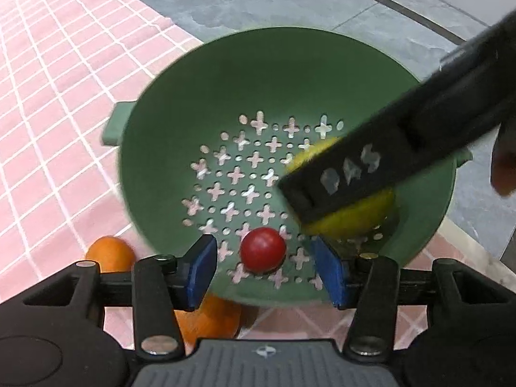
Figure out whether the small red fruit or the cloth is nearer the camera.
The small red fruit.
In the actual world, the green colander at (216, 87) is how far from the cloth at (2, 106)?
Roughly 28.9 cm.
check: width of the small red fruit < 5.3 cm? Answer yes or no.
Yes.
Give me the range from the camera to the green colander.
Roughly 26.0 cm.
